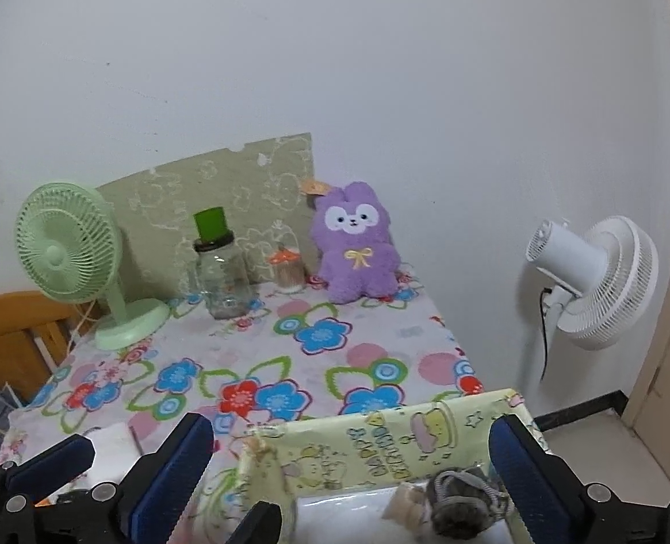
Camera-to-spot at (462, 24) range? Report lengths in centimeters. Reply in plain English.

55.6 cm or so.

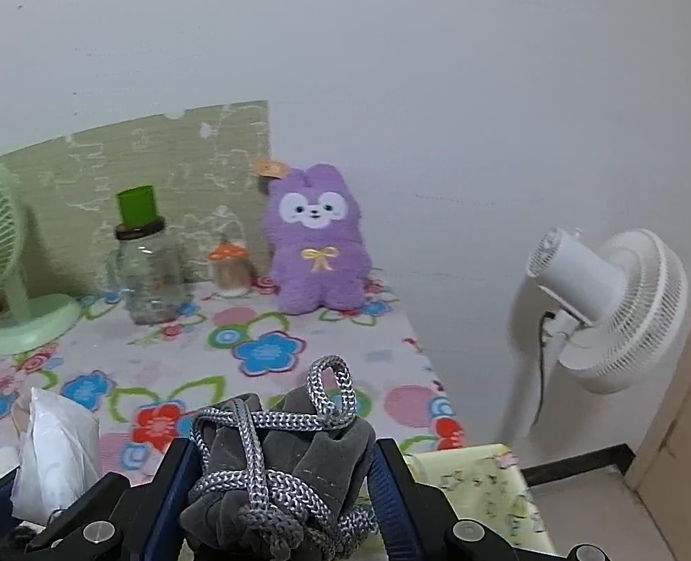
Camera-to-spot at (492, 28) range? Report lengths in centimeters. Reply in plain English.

59.7 cm or so.

